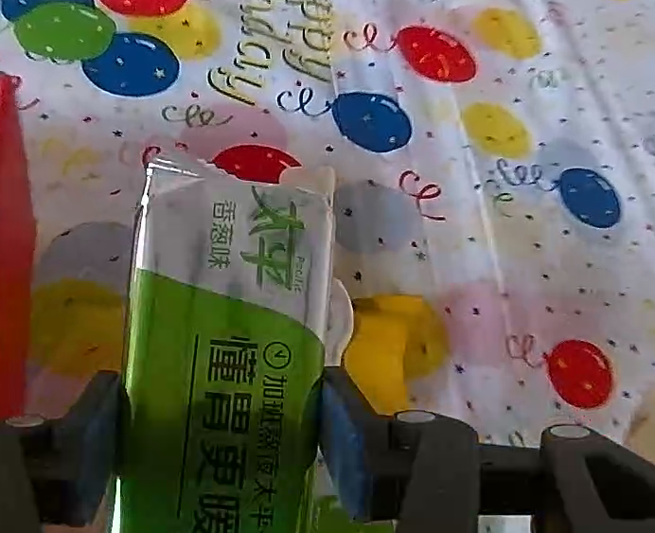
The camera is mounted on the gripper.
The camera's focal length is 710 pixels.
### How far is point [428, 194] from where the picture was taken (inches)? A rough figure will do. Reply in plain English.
The depth is 14 in.

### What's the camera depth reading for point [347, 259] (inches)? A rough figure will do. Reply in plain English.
Roughly 13 in from the viewpoint.

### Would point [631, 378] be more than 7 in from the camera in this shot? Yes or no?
Yes

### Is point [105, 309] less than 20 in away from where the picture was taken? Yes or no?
Yes

